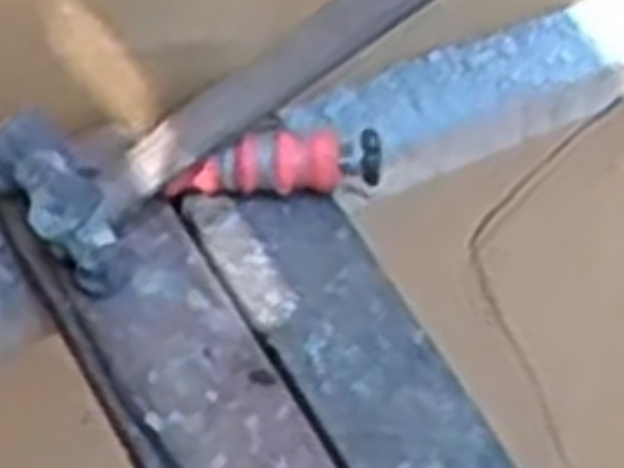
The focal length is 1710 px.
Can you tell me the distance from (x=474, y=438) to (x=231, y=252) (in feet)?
0.518

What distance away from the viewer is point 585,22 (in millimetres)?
1015

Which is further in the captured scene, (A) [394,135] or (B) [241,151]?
(A) [394,135]

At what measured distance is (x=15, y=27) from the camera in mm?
839

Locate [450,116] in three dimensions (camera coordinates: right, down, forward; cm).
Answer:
(8.0, -6.8, 98.1)

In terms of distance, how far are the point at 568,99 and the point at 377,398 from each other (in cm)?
28.5

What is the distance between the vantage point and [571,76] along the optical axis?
3.274 feet

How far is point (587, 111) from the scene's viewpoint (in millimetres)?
1016

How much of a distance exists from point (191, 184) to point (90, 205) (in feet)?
0.189

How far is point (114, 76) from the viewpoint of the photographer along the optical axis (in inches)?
34.98

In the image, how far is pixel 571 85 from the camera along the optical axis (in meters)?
0.998

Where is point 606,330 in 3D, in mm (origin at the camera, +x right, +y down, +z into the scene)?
(223, 73, 1295)

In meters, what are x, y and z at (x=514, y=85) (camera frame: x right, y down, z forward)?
(0.118, -0.086, 0.991)

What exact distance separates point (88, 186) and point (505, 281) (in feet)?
1.390

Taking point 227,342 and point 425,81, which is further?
point 425,81

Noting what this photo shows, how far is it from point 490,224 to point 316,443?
1.016 feet

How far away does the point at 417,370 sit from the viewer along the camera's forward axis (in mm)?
803

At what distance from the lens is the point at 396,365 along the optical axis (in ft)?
2.646

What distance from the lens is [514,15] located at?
3.464 ft

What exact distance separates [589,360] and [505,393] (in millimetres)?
71

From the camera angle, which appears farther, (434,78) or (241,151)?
(434,78)
